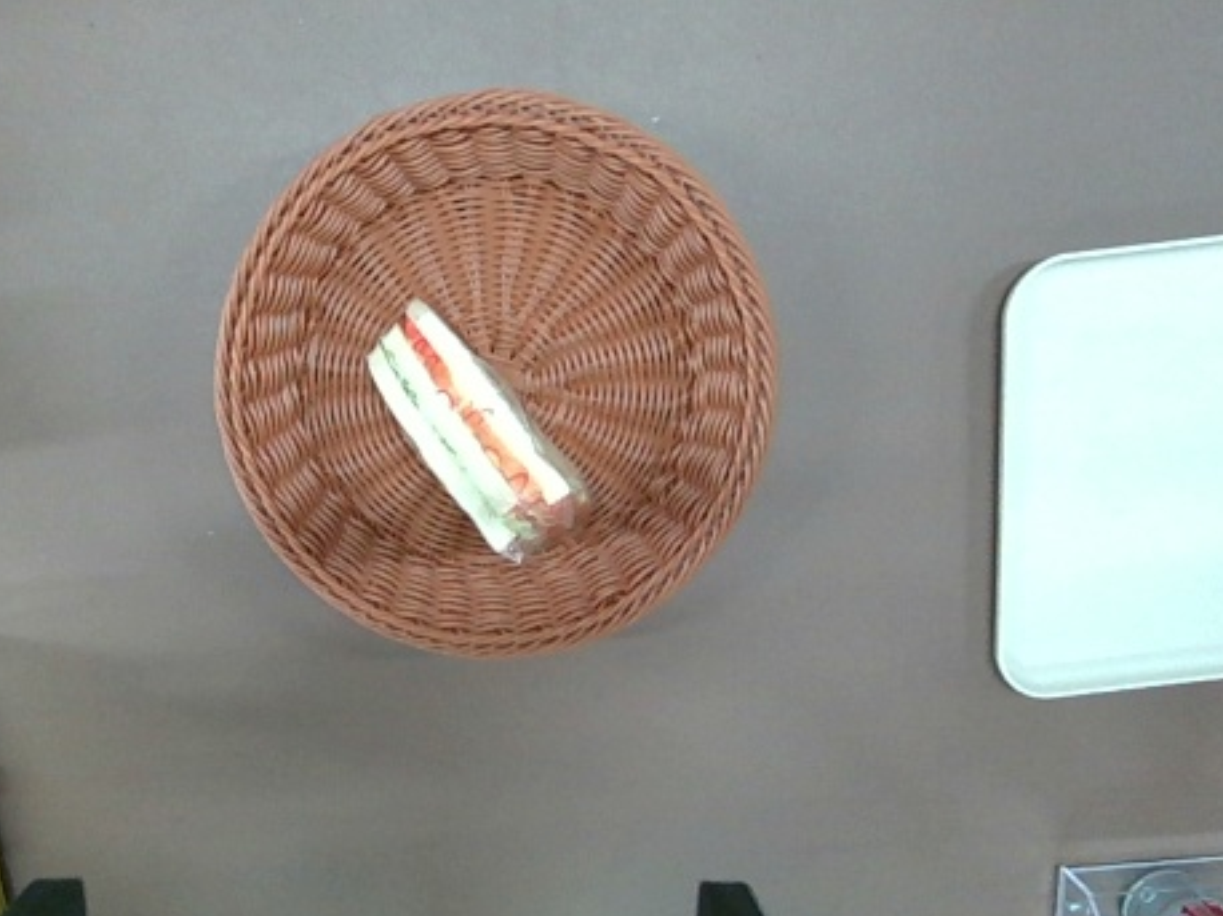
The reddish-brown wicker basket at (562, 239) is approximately 289 mm in width.
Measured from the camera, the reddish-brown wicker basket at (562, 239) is 559 mm away.
